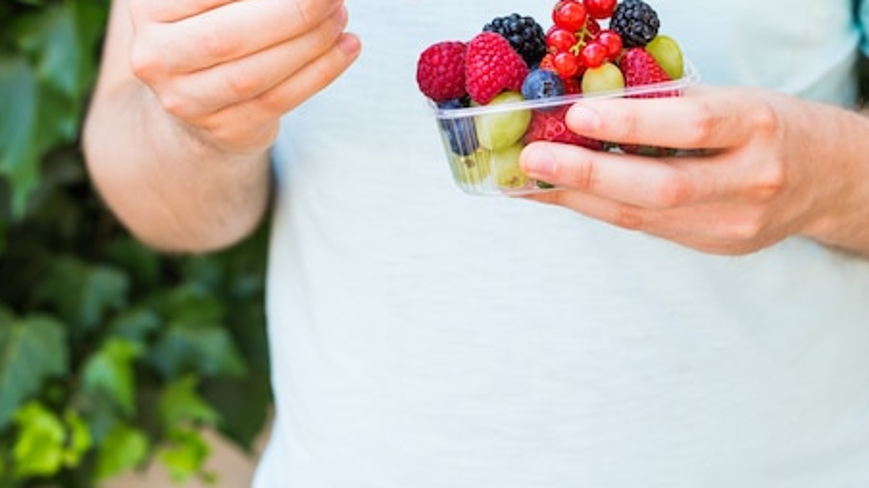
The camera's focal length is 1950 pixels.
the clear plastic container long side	11.9 centimetres
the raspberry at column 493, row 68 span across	2.8 centimetres
